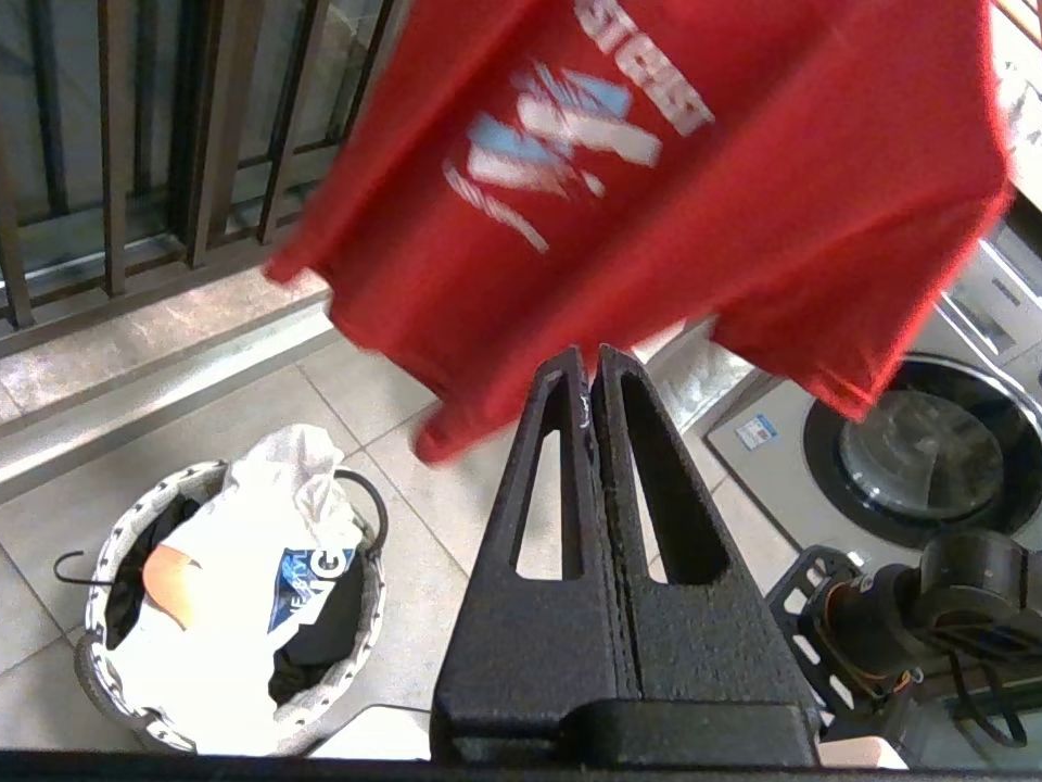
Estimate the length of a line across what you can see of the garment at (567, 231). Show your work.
Real size ≈ 55.4 cm
Edge pixels: (297, 231), (985, 231)
Apparent size = 985 − 297 = 688 px
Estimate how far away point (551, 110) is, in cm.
51.1
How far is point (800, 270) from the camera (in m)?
0.51
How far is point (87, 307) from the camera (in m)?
0.94
